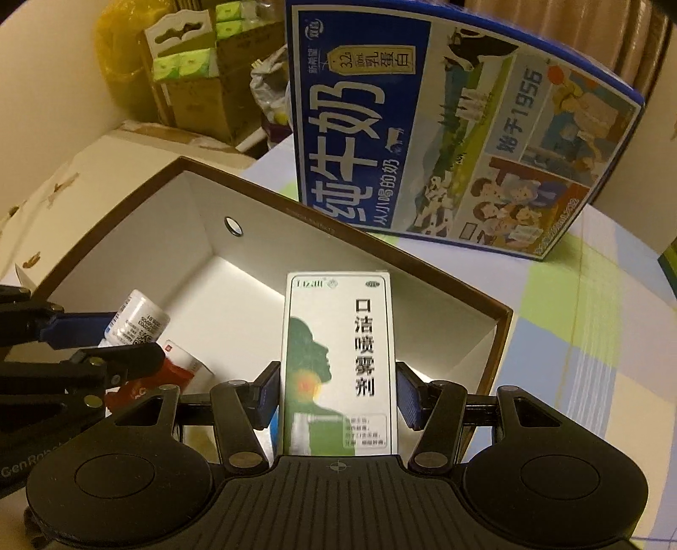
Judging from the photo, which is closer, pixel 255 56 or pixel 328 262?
pixel 328 262

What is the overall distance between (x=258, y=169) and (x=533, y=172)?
1.026 ft

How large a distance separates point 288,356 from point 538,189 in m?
0.251

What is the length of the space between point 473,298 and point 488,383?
44 millimetres

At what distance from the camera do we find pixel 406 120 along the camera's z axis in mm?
204

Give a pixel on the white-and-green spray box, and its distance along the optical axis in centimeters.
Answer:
(339, 364), 12.9 centimeters

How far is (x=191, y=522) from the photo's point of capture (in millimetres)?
37

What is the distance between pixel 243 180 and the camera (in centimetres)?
18.3

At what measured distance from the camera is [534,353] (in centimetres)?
24.8

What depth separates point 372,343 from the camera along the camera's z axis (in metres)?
0.132

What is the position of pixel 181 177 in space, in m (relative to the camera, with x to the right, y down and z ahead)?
(-0.118, -0.087, 0.209)

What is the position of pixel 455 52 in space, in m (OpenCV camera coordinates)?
(0.077, -0.154, 0.150)

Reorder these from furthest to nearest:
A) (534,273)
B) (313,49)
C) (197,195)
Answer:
(534,273) → (197,195) → (313,49)

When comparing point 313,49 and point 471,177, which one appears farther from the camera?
point 471,177

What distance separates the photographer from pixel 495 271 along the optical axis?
0.297 meters

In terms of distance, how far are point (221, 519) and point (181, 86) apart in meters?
1.103

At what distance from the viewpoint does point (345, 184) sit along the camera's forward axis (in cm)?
26.6

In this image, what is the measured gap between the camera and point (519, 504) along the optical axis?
3.9 cm
